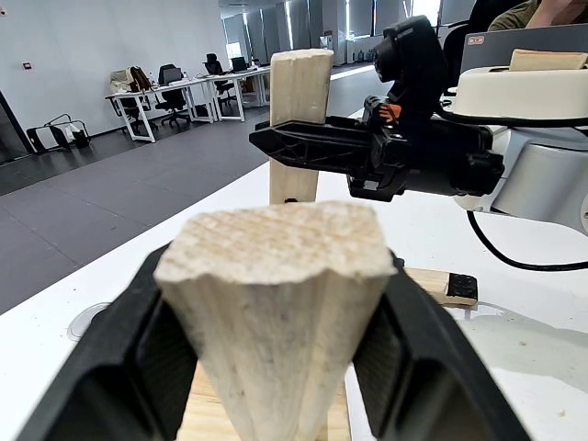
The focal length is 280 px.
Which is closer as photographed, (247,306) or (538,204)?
(247,306)

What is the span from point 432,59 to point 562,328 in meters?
0.28

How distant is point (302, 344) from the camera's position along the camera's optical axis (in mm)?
65

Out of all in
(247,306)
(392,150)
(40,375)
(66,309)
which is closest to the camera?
(247,306)

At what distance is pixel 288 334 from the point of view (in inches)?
2.46

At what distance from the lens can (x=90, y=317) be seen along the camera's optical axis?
1.179 ft

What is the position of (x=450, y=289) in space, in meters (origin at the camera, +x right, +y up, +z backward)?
(0.173, -0.063, -0.307)

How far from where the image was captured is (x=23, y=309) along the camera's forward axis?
386 mm

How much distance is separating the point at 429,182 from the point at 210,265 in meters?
0.17

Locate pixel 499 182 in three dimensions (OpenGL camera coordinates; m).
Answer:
(0.137, 0.034, -0.186)

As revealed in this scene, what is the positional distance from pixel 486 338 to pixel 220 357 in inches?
11.49

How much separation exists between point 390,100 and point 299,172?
0.07 meters

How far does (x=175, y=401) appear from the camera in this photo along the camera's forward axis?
0.218 ft

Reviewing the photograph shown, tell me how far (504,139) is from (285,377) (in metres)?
0.19

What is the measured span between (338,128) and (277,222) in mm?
135

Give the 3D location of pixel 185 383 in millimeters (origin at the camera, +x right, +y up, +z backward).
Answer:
(-27, -38, -70)

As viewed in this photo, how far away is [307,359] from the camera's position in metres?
0.07

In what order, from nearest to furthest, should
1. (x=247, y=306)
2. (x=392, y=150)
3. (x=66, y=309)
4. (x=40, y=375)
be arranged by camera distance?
(x=247, y=306) < (x=392, y=150) < (x=40, y=375) < (x=66, y=309)

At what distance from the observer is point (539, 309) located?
0.29 metres

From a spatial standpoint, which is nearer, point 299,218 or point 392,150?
point 299,218

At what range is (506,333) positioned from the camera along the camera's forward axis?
269mm

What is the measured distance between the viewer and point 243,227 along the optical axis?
67 millimetres

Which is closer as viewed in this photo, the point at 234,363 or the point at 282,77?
the point at 234,363
